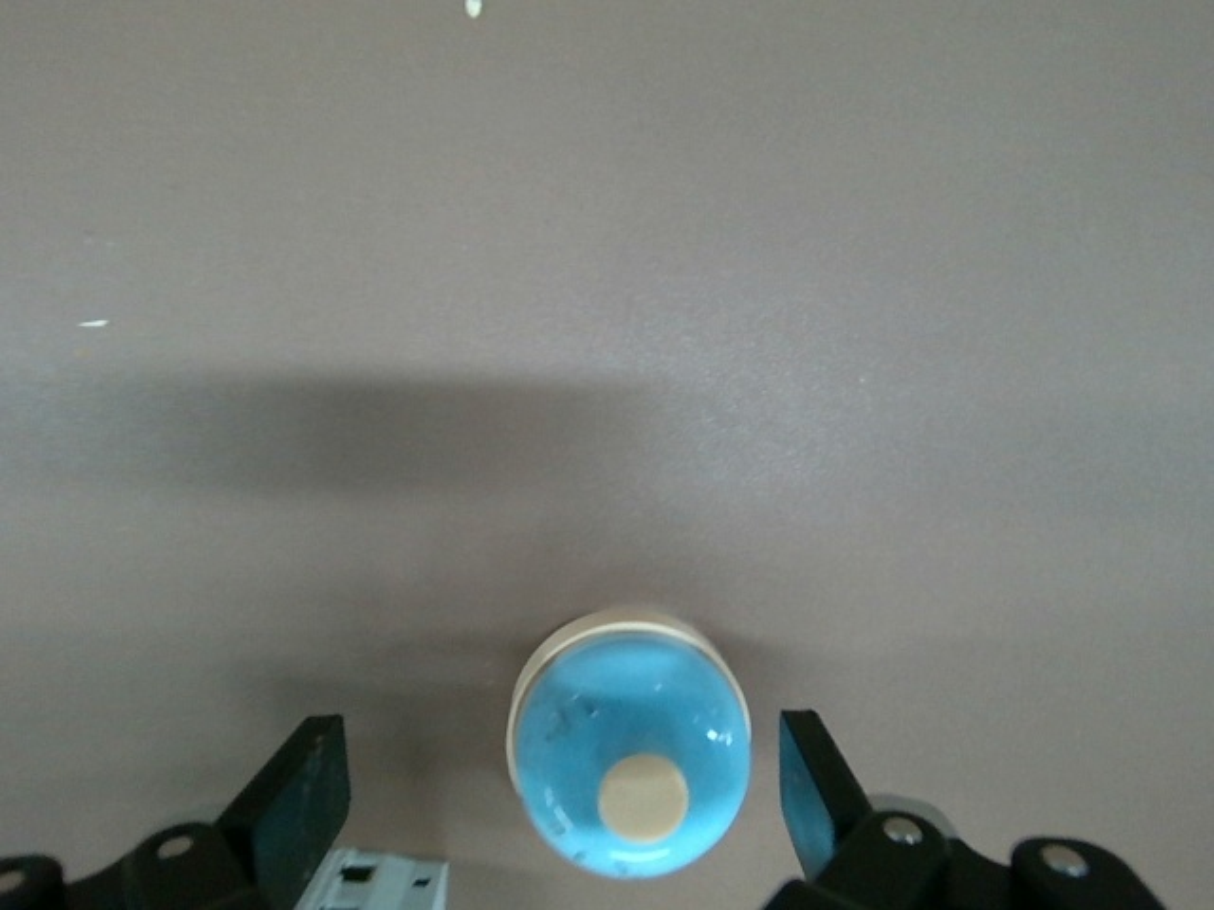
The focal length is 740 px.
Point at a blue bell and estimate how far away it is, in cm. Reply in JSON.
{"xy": [621, 764], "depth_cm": 16.3}
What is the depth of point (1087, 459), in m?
0.20
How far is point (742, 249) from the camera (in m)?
0.20
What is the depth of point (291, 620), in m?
0.20
